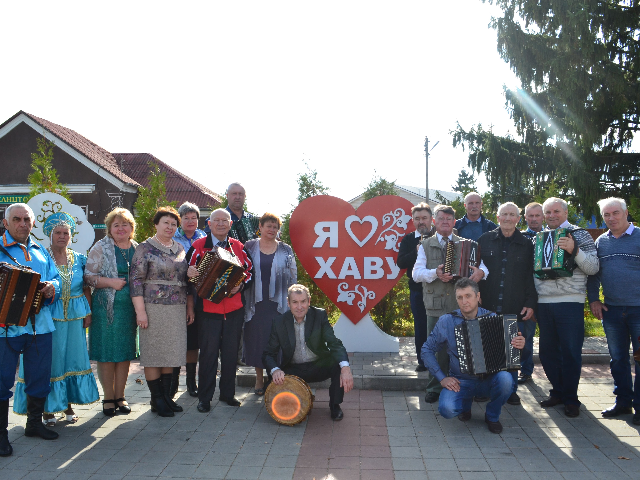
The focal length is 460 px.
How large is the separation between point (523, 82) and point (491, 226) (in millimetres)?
10293

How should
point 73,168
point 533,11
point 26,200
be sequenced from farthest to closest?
point 73,168, point 533,11, point 26,200

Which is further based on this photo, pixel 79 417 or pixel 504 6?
pixel 504 6

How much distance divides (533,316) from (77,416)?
15.7ft

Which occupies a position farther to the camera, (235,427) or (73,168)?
(73,168)

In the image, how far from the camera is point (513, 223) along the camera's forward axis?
466 cm

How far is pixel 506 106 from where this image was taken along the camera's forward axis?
1513 cm

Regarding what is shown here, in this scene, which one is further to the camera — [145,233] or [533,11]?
[533,11]

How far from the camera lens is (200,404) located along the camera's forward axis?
15.1 ft

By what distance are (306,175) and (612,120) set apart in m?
9.81

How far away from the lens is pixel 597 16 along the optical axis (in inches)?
477

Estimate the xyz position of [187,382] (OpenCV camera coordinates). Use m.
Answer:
(-1.50, 1.61, 5.18)

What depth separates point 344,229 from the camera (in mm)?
6674

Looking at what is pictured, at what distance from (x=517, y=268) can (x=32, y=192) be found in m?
8.41

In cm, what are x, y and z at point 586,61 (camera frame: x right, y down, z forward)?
(708, -474, 1235)

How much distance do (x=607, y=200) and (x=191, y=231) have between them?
445cm

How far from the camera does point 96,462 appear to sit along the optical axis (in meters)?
3.50

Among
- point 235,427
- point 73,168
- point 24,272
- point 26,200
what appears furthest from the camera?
point 73,168

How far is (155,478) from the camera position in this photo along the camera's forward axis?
10.7ft

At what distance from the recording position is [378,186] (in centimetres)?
786

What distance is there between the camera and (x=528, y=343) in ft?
17.8

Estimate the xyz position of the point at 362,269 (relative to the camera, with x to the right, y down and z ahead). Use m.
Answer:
(0.61, 0.43, 6.64)

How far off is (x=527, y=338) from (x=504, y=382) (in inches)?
59.4
